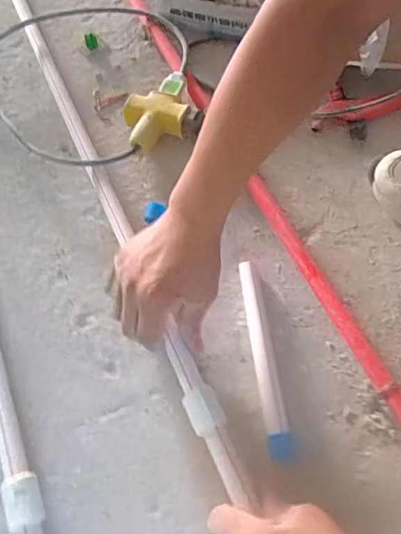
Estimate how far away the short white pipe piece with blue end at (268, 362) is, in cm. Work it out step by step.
Edge pixels: (242, 262), (285, 464)
True size ≈ 20.6 cm
Apparent size = √((285 - 242)² + (464 - 262)²) = 207 px
Focal length ≈ 490 px
Depth = focal length × true size / apparent size = 490 × 20.6 / 207 = 48.8 cm
